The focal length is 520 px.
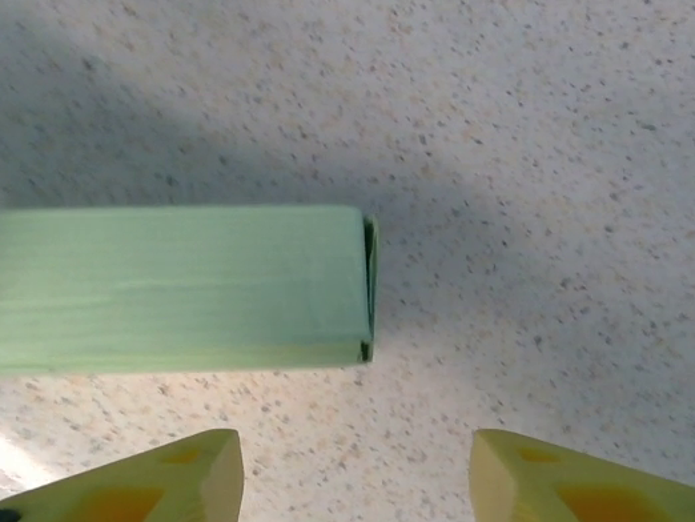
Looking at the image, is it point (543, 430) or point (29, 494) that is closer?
point (29, 494)

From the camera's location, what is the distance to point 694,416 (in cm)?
24.6

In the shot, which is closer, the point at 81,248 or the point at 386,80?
the point at 81,248

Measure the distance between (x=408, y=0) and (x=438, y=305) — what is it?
0.160m

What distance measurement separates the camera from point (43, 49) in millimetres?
253

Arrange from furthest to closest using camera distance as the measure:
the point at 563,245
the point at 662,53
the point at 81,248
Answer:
1. the point at 662,53
2. the point at 563,245
3. the point at 81,248

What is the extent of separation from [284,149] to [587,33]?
17.5cm

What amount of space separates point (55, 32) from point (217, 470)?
0.259 m

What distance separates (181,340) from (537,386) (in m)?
0.176

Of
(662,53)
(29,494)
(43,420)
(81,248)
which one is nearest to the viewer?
(29,494)

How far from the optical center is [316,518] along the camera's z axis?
225mm

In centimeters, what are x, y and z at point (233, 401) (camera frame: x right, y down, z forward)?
(-5.1, 6.2, 23.1)

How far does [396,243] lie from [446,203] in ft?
0.106

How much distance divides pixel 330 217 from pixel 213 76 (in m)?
0.153

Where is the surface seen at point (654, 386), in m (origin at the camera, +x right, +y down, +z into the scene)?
(0.147, 0.060, 0.247)

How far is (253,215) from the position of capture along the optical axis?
0.141 m

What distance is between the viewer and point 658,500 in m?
0.065

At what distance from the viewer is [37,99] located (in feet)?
0.815

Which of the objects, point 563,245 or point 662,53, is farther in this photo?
point 662,53

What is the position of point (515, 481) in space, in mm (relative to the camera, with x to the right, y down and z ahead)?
(23, 30, 70)

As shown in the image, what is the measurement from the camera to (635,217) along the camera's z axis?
0.855ft

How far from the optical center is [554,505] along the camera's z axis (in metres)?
0.065

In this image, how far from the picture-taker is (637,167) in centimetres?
26.5
